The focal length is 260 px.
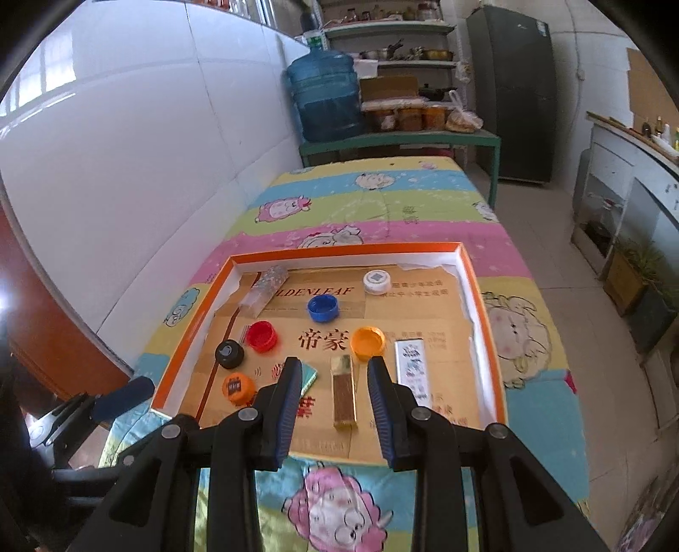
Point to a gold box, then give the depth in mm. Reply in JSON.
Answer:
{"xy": [343, 397], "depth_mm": 188}

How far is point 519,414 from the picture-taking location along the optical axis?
0.160 metres

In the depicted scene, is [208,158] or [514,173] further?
[514,173]

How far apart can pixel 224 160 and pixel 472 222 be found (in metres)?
0.502

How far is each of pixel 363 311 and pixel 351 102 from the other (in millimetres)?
955

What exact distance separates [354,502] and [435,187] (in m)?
0.522

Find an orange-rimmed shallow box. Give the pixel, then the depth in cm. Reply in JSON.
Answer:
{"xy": [488, 348], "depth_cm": 18.6}

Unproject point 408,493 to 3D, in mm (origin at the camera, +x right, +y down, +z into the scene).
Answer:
(51, 140, 141)

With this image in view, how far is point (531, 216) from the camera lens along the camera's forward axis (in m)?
1.224

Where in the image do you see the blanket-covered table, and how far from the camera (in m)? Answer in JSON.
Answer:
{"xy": [382, 204], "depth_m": 0.436}

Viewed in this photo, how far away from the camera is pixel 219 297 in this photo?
30.9 centimetres

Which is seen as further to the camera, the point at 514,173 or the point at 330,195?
the point at 514,173

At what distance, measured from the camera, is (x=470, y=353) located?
20.9 centimetres

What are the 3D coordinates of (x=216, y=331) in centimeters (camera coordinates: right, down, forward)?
(-13.9, 4.0, 27.7)

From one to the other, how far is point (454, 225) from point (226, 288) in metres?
0.340

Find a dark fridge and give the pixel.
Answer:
(509, 85)

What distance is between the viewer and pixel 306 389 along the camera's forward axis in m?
0.212

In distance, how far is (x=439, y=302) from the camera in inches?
10.06

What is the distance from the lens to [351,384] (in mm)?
194

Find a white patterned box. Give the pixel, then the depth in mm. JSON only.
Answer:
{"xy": [411, 372], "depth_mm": 198}

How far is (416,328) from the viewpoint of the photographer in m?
0.238

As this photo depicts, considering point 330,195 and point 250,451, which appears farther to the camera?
point 330,195

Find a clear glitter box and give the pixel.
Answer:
[264, 289]
